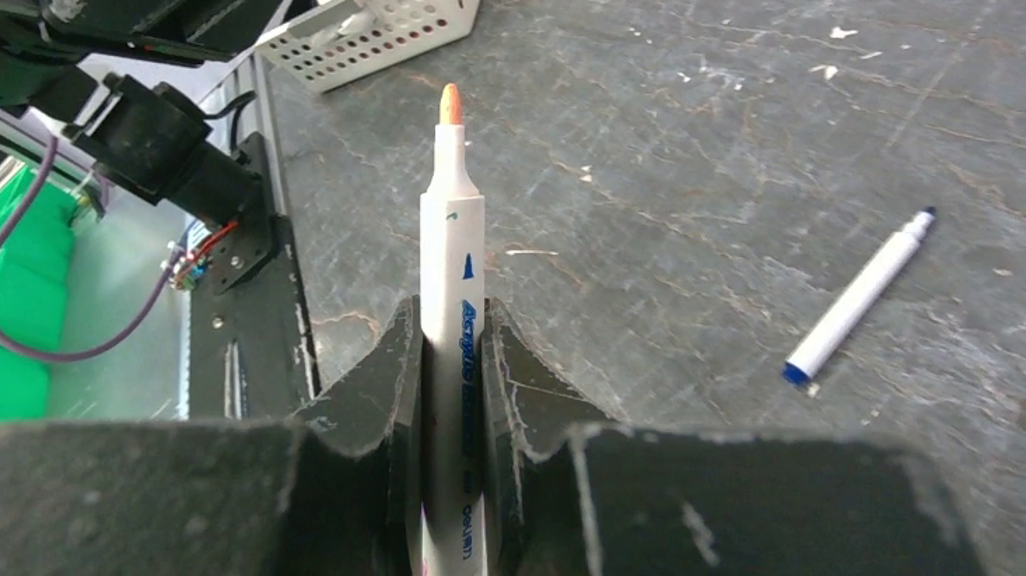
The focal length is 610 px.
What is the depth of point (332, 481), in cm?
4.4
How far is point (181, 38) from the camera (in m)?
0.186
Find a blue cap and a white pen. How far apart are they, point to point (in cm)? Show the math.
Blue cap: at (794, 373), depth ≈ 22.8 cm
White pen: at (900, 246), depth ≈ 22.8 cm
Gap across the image ≈ 6.3 cm
Depth gap = 22.8 - 22.8 = 0.0 cm
Total distance = √(gap across the image² + depth gap²) = √(6.3² + 0.0²) = 6.3 cm
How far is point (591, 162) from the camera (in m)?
0.350
